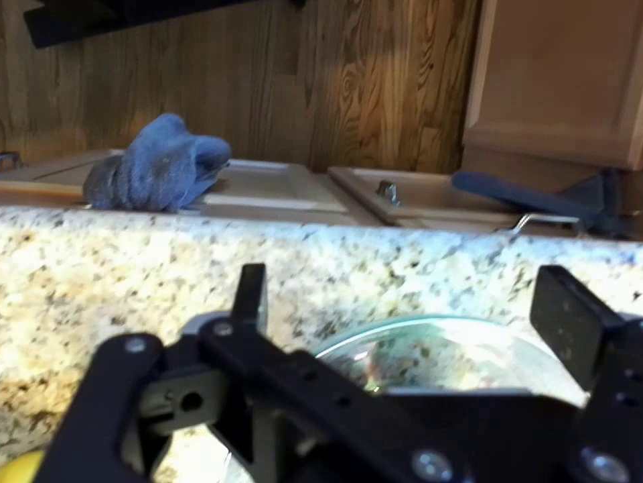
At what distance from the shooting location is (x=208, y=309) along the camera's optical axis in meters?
0.403

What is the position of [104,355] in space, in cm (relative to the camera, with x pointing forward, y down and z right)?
(10.3, 2.4, -4.6)

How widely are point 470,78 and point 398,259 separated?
3.269ft

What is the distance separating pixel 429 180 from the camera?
1.114m

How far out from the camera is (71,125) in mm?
1193

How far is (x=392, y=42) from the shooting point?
48.65 inches

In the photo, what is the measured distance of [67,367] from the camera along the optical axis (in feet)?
1.305

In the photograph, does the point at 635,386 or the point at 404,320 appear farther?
the point at 404,320

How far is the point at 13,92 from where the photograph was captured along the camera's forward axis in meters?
1.161

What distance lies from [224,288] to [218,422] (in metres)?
0.290

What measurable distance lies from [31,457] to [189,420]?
1.198ft

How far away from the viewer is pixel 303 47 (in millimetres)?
1210

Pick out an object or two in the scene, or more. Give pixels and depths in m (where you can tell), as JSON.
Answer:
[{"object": "towel", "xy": [160, 168], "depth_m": 0.506}, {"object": "bowl", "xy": [481, 349], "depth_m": 0.430}, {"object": "fruit", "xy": [21, 466]}]

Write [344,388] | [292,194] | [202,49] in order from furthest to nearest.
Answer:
[202,49]
[292,194]
[344,388]

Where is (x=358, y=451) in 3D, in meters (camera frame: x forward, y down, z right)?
(0.073, 0.031, 0.005)

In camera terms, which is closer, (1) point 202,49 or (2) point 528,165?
(2) point 528,165

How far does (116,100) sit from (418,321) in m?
1.053

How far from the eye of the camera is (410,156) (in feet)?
4.302
